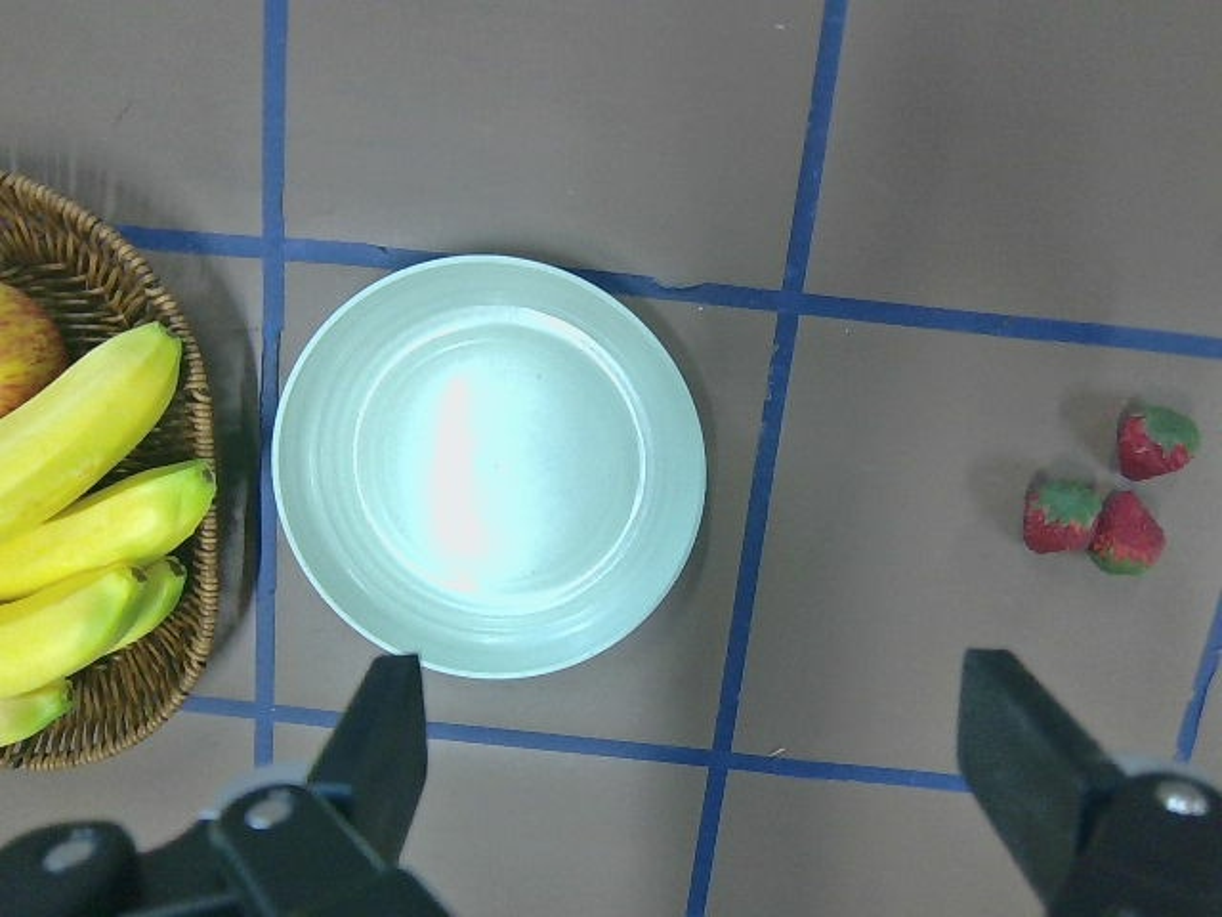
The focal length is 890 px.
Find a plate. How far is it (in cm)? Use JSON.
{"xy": [489, 444], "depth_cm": 42.2}
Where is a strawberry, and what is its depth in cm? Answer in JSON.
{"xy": [1156, 438], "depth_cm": 39.9}
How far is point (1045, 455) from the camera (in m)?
0.428
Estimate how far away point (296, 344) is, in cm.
41.9
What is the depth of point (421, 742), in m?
0.142
